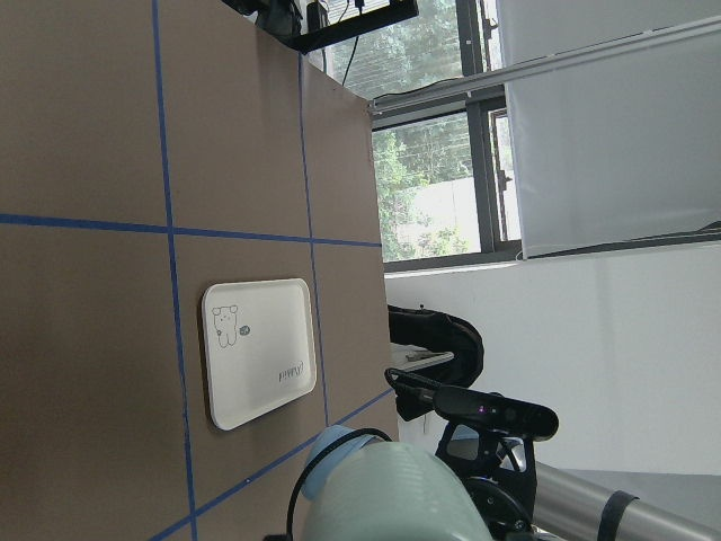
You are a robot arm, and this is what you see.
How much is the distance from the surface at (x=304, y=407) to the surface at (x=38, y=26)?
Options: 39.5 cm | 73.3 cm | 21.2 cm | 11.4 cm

73.3 cm

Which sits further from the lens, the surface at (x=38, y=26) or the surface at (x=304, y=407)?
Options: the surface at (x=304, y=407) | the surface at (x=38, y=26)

the surface at (x=304, y=407)

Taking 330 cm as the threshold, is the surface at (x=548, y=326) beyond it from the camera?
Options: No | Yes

No

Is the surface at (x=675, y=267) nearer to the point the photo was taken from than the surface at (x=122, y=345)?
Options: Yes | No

No

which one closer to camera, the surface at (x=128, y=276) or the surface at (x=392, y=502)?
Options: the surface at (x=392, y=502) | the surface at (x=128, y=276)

the surface at (x=392, y=502)

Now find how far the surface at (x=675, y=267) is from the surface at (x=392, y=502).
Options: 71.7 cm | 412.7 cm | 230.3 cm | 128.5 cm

230.3 cm

